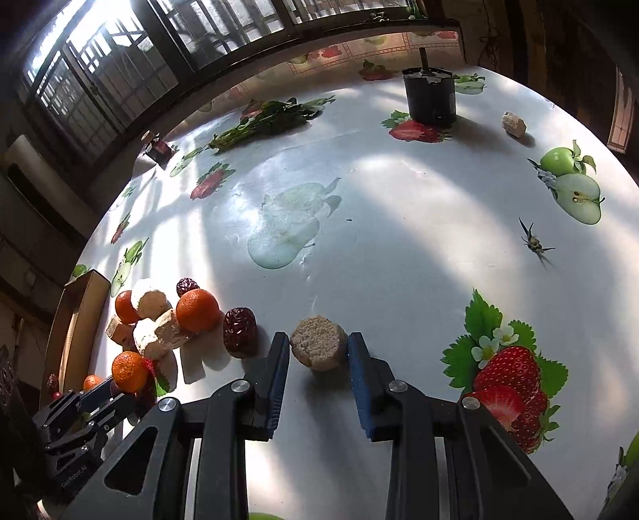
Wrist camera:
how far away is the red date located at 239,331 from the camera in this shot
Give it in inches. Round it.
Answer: about 5 inches
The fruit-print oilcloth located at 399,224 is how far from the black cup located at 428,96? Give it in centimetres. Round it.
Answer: about 16 centimetres
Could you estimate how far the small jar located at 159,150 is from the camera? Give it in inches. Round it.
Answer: about 19 inches
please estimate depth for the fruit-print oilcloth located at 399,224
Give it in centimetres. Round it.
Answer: about 16 centimetres
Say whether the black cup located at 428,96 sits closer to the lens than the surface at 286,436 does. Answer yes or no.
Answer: no
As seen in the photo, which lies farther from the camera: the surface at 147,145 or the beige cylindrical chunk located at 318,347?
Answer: the surface at 147,145
